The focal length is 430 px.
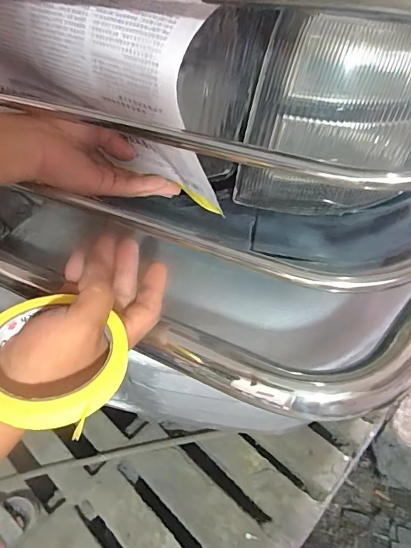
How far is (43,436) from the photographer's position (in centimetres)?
109.0

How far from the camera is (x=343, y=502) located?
1236mm

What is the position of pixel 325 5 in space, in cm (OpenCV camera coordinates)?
(5.8, -13.0, 21.0)

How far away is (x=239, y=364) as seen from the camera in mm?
324

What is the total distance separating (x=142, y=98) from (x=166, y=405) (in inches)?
11.96

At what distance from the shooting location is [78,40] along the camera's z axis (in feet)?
1.00

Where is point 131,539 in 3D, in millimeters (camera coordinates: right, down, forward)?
(-165, 584, 950)

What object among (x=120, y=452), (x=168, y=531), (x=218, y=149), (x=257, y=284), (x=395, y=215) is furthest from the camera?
(x=120, y=452)

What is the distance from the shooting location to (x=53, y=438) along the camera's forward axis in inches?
42.93

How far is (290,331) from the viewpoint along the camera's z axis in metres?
0.41

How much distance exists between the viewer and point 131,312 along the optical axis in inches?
12.61

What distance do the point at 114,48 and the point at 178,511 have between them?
0.99 meters

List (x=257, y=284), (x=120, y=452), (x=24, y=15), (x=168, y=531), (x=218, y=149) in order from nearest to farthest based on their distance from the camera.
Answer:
(x=218, y=149), (x=24, y=15), (x=257, y=284), (x=168, y=531), (x=120, y=452)

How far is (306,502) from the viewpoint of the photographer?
1022mm

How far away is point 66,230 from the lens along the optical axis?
497 millimetres

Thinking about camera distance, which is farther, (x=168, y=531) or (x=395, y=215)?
(x=168, y=531)

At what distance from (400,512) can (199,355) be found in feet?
3.84

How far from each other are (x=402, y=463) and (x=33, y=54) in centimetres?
123.1

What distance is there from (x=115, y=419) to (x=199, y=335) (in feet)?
2.94

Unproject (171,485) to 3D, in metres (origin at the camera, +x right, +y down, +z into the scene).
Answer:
(-0.082, 0.502, 1.033)

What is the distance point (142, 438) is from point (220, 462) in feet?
0.67

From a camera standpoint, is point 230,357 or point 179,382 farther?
point 179,382
